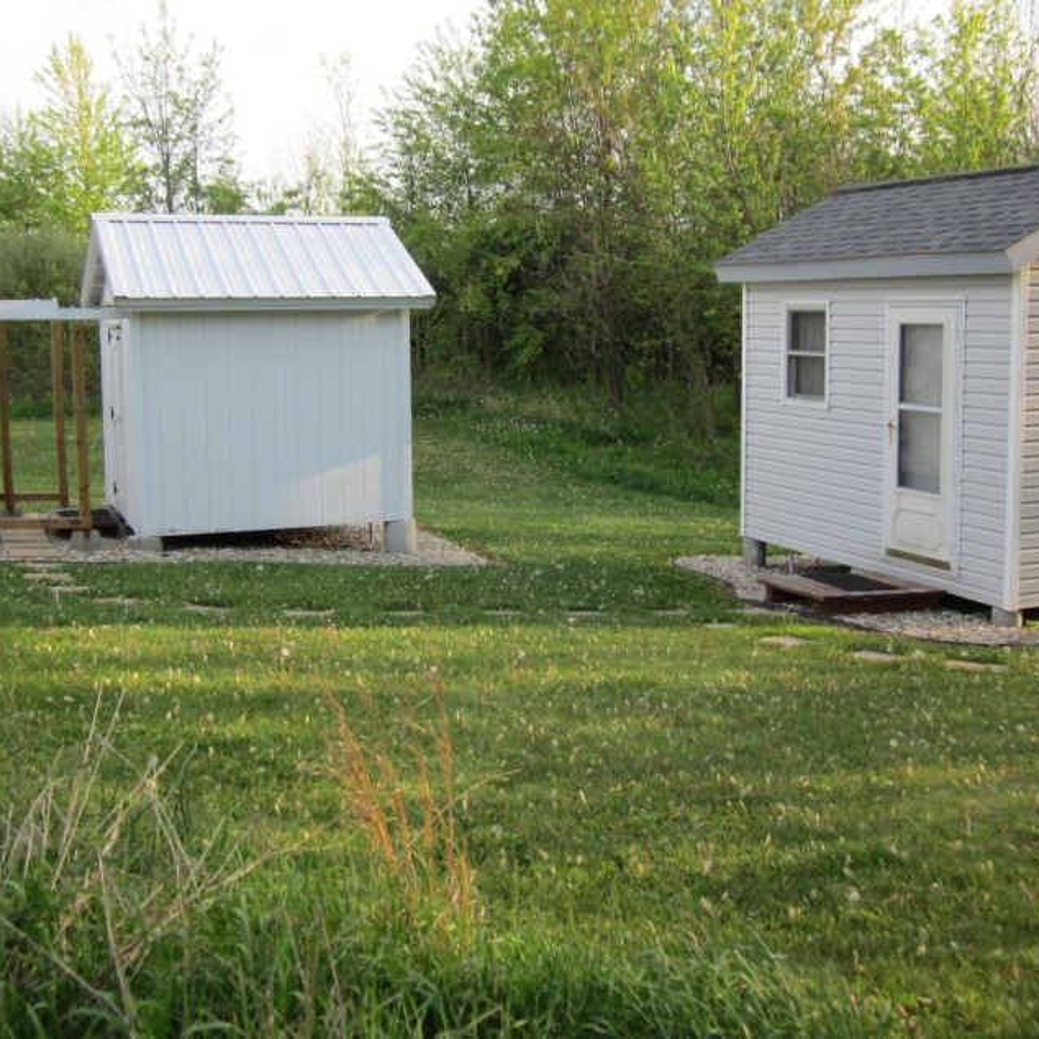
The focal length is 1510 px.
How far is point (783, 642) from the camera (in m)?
10.422
